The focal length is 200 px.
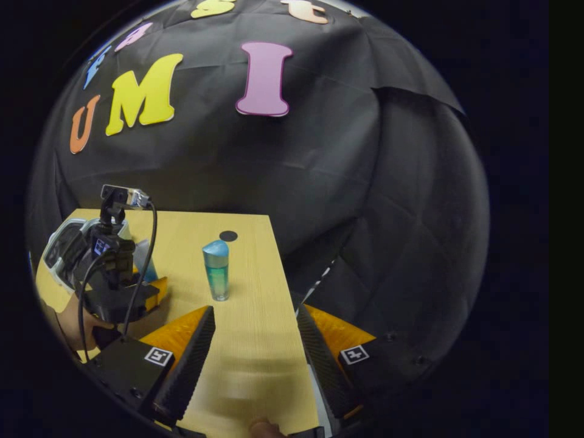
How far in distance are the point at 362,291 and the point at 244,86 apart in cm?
93.9

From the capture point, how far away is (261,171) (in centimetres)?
54.2

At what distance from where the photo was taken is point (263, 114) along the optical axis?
421 mm

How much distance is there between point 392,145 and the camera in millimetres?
518

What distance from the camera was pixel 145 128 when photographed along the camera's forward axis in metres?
0.342

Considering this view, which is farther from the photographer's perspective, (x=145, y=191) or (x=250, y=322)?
(x=145, y=191)

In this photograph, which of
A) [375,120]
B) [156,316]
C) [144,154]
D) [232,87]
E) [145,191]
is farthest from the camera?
[375,120]

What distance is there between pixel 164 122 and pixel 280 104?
1.246ft

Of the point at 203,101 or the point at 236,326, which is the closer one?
the point at 236,326

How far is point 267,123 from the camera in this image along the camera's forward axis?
0.455 metres

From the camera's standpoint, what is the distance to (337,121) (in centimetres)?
50.6

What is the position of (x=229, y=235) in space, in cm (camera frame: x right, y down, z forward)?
(-18.3, 5.9, 49.6)

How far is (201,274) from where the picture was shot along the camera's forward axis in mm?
352

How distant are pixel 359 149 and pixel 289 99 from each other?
0.324 metres

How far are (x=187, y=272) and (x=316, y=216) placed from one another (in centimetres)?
50.4

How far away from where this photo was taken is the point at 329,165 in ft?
1.923

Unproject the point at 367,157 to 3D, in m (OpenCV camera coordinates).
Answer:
(0.306, -0.258, 0.599)

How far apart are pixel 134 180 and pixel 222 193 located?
0.365 metres

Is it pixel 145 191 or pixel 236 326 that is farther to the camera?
pixel 145 191

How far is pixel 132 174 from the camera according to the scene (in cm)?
41.5

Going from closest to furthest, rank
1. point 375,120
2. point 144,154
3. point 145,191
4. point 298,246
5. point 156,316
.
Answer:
point 156,316 < point 144,154 < point 145,191 < point 375,120 < point 298,246

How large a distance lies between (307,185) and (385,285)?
0.517 metres

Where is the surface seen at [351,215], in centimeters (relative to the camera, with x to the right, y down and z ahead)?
(25.4, -1.1, 70.9)
